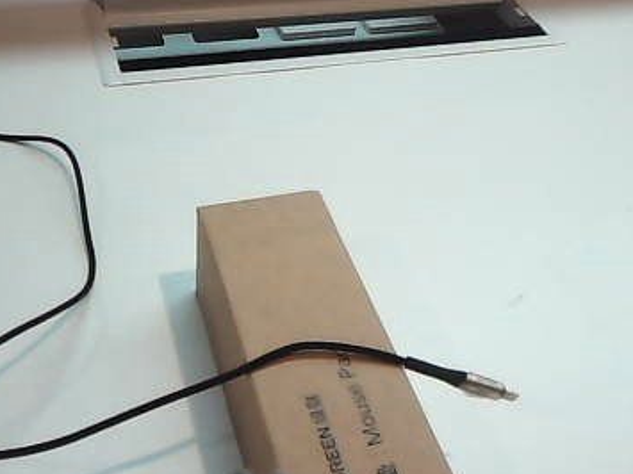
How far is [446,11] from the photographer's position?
71.6 centimetres

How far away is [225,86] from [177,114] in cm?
5.1

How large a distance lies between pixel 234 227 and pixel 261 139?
16.7 cm

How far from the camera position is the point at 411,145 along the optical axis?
1.874ft

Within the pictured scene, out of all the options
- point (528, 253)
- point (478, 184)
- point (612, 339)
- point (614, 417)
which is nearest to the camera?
point (614, 417)

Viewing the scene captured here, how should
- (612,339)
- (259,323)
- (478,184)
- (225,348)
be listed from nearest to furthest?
(259,323) < (225,348) < (612,339) < (478,184)

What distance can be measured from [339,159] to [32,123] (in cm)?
20.6

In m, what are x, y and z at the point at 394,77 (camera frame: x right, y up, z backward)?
(0.062, 0.126, -0.631)

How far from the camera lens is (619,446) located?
0.42 meters

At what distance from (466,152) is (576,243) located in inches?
4.08

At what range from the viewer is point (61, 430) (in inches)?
15.41

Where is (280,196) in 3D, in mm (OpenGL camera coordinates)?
(-19, 21, -422)

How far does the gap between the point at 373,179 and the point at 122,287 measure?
183mm

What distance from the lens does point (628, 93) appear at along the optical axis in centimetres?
65.0

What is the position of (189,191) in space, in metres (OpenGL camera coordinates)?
(-0.080, 0.029, -0.514)

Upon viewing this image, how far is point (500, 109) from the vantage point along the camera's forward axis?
613 mm

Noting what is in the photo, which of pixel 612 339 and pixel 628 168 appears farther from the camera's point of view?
pixel 628 168

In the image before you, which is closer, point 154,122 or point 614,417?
point 614,417

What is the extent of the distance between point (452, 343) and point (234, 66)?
0.29 meters

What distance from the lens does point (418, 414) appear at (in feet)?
1.11

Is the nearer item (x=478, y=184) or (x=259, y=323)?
(x=259, y=323)

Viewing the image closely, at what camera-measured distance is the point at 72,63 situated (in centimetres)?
59.8

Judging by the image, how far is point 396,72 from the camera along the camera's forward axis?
63.5 cm
